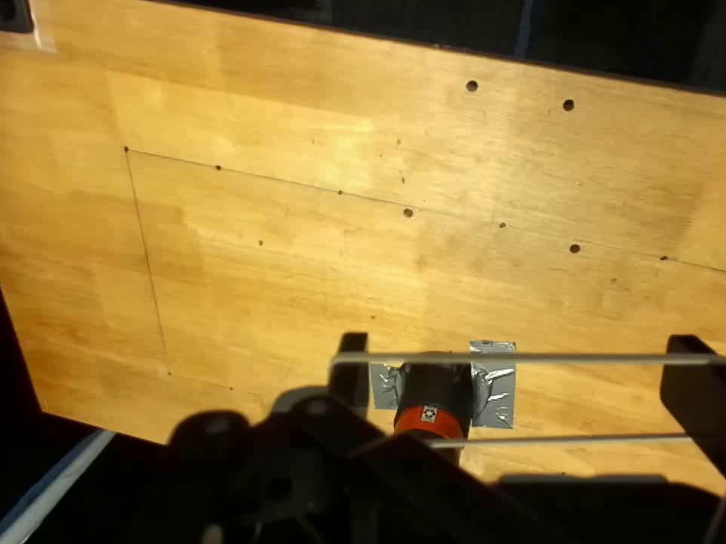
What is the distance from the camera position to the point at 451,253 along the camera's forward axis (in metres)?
0.537

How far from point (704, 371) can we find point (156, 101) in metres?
0.538

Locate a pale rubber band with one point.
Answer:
[584, 358]

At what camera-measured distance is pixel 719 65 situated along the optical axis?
106.9 centimetres

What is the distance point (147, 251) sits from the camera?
65.6cm

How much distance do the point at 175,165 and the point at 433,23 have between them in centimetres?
81.8

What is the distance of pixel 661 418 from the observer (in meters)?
0.560

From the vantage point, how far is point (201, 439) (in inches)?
4.00

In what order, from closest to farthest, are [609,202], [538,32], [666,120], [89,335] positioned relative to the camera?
[666,120] < [609,202] < [89,335] < [538,32]

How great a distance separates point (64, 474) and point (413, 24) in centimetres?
111.6

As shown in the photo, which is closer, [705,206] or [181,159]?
[705,206]

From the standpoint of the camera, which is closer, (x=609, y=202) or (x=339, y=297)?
(x=609, y=202)

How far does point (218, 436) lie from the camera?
0.333 ft

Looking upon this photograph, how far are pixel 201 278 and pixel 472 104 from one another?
1.202 ft

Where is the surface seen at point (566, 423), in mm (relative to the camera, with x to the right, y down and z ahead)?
(227, 170, 601)

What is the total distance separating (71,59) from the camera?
1.821ft

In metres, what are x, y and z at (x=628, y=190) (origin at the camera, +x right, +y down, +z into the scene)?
(0.225, -0.069, 0.452)

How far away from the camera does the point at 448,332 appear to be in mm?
586
